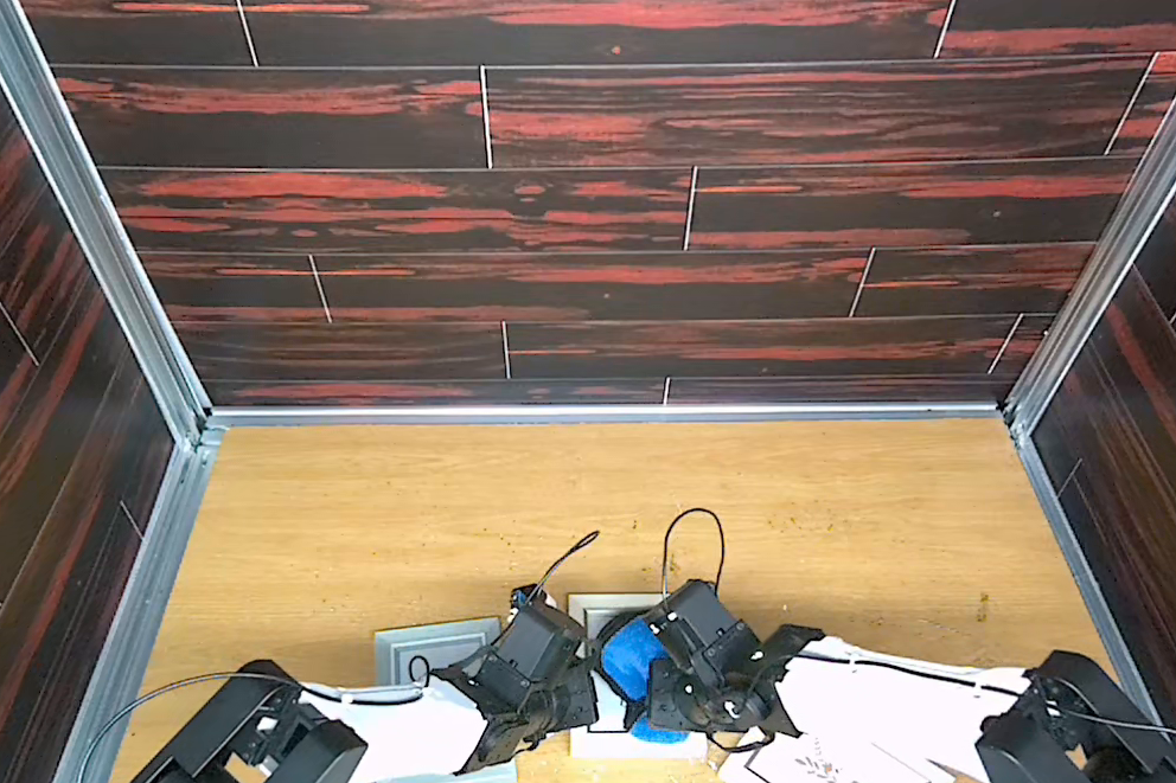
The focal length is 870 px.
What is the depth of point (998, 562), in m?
1.08
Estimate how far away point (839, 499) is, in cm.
113.9
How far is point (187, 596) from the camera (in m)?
1.05
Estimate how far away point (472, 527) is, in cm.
111.0
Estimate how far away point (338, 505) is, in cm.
113.2
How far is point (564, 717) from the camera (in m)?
0.85
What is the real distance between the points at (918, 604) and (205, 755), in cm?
83.1
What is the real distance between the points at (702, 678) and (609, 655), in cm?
21.4
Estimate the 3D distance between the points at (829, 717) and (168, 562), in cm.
84.4
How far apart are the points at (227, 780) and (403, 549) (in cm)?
59.1
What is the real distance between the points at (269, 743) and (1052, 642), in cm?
87.3
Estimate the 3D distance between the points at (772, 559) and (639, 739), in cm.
31.1
